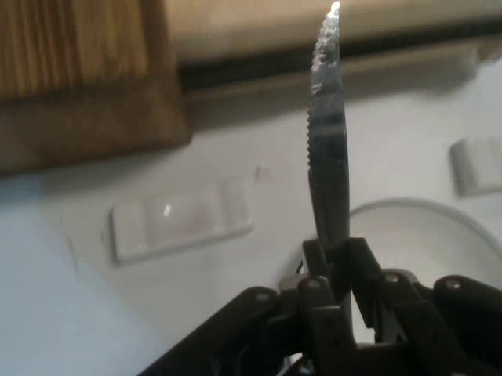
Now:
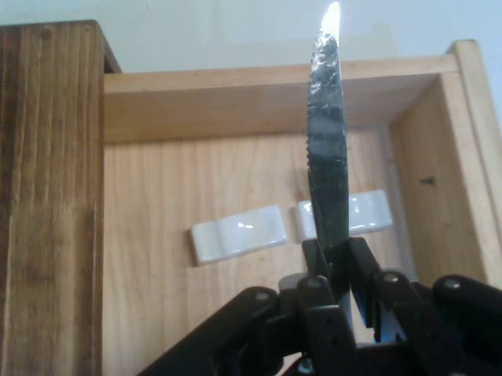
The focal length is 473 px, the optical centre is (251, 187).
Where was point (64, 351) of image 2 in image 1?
out of view
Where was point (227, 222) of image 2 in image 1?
out of view
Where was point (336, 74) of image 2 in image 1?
moved
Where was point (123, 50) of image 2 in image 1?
out of view
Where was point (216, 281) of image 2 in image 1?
out of view
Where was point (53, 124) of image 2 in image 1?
out of view
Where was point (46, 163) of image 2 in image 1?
out of view
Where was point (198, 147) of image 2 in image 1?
out of view
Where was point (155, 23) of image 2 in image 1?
out of view
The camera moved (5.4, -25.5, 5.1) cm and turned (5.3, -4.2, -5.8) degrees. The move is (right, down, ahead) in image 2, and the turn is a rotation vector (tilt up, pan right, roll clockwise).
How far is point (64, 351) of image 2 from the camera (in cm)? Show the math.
Same point in image 1: out of view, so can't triangulate
Depth ≈ 25.5 cm
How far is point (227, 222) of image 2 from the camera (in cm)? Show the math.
Same point in image 1: out of view, so can't triangulate
Depth ≈ 37.3 cm
